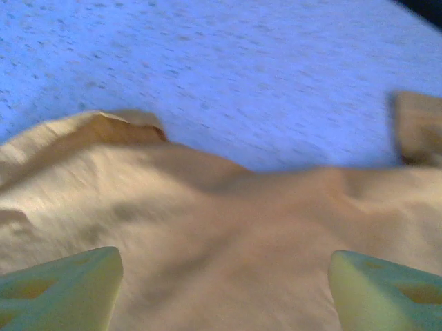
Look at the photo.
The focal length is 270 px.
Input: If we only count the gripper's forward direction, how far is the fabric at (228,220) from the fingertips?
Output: 99 millimeters
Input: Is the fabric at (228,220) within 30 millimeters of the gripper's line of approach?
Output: No
